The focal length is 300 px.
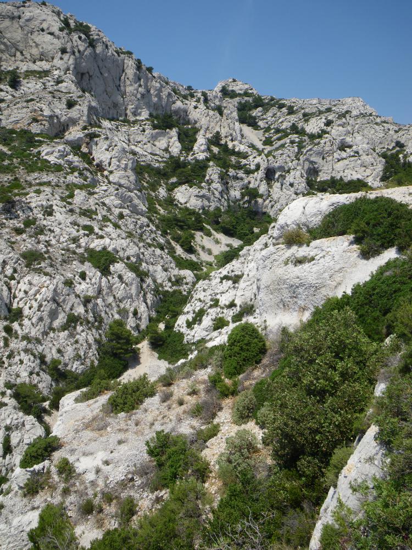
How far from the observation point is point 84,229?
3488 centimetres

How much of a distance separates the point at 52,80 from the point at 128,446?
195 ft

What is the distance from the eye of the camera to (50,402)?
21.9 meters

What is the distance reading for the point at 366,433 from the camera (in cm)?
668

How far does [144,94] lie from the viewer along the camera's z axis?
67.8m

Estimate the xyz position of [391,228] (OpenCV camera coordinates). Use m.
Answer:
(8.12, -2.03, 13.31)

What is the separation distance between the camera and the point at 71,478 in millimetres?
12516

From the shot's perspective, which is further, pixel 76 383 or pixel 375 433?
pixel 76 383

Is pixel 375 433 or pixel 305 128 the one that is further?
pixel 305 128

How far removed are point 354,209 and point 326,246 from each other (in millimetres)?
2336

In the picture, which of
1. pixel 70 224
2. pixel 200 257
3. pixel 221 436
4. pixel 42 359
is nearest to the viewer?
pixel 221 436

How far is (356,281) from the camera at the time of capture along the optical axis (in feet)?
43.6

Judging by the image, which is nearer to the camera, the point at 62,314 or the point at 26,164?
the point at 62,314

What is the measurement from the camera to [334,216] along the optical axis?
16703mm

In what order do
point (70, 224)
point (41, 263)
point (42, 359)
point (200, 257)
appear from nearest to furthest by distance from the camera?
point (42, 359), point (41, 263), point (70, 224), point (200, 257)

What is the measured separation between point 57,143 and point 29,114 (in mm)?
7245

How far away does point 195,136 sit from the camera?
71.9m

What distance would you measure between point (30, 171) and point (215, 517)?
134 ft

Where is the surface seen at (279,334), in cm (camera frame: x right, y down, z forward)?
(392, 318, 1627)

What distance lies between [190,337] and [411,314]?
20.7m

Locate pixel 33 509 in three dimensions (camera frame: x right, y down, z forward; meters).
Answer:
(-6.66, 9.01, 11.75)

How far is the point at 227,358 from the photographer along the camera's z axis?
16.9 meters

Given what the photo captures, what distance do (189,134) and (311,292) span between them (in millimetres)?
66599
